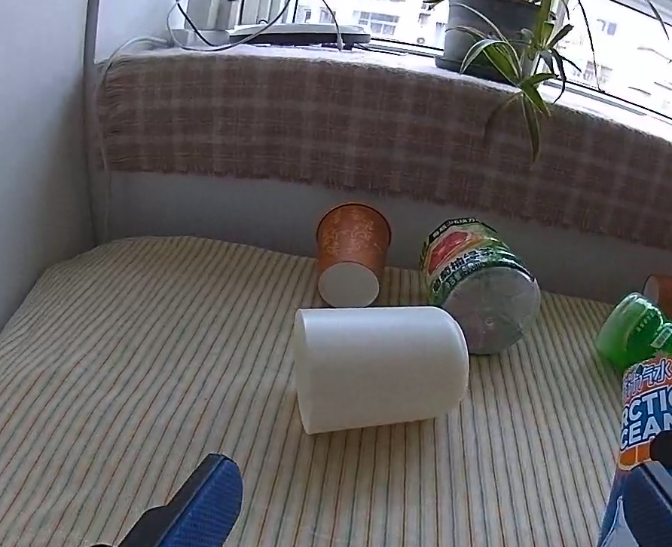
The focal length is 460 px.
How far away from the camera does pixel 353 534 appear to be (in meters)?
0.209

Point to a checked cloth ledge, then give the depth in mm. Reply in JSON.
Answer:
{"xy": [427, 125], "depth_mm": 441}

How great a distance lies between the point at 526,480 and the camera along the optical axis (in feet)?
0.802

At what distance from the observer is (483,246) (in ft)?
1.092

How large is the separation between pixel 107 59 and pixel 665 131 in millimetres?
686

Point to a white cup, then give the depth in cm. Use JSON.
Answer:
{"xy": [378, 374], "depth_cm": 24.5}

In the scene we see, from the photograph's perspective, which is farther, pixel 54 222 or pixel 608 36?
pixel 608 36

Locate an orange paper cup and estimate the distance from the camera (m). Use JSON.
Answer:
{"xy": [352, 250], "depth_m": 0.376}

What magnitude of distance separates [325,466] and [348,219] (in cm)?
22.3

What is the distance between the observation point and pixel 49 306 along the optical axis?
366mm

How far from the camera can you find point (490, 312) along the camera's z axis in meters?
0.331

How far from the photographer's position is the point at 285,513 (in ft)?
0.722

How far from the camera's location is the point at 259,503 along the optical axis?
22.3 centimetres

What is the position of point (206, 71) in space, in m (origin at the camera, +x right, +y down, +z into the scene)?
(-0.141, -0.210, 0.440)

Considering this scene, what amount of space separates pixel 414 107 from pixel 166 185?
283mm

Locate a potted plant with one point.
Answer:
[495,27]

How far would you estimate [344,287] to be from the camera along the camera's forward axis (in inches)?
14.88

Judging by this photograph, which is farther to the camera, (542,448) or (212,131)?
(212,131)

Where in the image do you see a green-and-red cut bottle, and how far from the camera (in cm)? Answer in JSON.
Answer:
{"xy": [484, 291], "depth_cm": 32.2}

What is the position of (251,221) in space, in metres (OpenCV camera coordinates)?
(-0.096, -0.059, 0.514)

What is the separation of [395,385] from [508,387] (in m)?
0.121

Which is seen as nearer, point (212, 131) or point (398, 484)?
point (398, 484)
